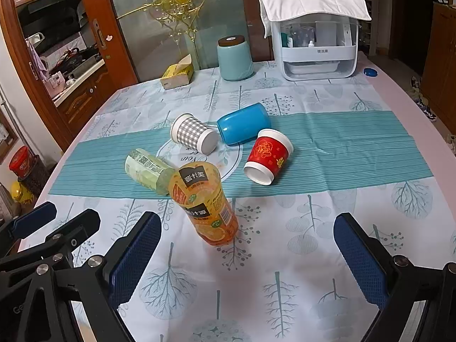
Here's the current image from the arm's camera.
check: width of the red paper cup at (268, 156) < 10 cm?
Yes
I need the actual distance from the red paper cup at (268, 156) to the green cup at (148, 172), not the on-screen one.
The Euclidean distance from the red paper cup at (268, 156) to the green cup at (148, 172) measures 26.3 cm.
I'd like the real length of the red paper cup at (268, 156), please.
The true length of the red paper cup at (268, 156), not its pixel size, is 11.8 cm.
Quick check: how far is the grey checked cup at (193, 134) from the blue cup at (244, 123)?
A string stretched from the grey checked cup at (193, 134) to the blue cup at (244, 123) would measure 12.7 cm.
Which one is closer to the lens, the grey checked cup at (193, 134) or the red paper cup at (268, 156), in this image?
Of the red paper cup at (268, 156) and the grey checked cup at (193, 134), the one nearer the lens is the red paper cup.
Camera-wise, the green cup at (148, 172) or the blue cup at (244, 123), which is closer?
Comparing how far the green cup at (148, 172) and the blue cup at (244, 123) are from the camera, the nearer is the green cup.
